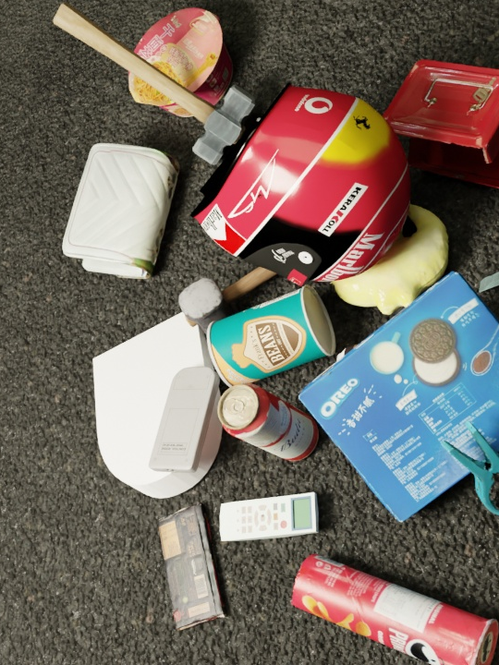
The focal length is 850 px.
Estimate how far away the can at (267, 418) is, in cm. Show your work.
Opposite edges: (220, 398), (317, 445)
Physical size across the line of sight ≈ 13.5 cm
Apparent size = √((317 − 220)² + (445 − 398)²) = 108 px
Depth = focal length × physical size ÷ apparent size = 850 × 13.5 ÷ 108 = 106.2 cm
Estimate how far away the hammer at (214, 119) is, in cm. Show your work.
Opposite edges: (52, 19), (248, 116)
Physical size across the line of sight ≈ 33.2 cm
Apparent size = √((248 − 52)² + (116 − 19)²) = 219 px
Depth = focal length × physical size ÷ apparent size = 850 × 33.2 ÷ 219 = 128.9 cm
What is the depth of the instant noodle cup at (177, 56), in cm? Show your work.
Opposite edges: (185, 8), (185, 117)
Physical size across the line of sight ≈ 18.1 cm
Apparent size = 117 − 8 = 109 px
Depth = focal length × physical size ÷ apparent size = 850 × 18.1 ÷ 109 = 141.1 cm
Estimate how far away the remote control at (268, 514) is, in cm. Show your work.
Opposite edges: (218, 523), (318, 512)
Physical size across the line of sight ≈ 13.0 cm
Apparent size = √((318 − 218)² + (523 − 512)²) = 101 px
Depth = focal length × physical size ÷ apparent size = 850 × 13.0 ÷ 101 = 109.4 cm
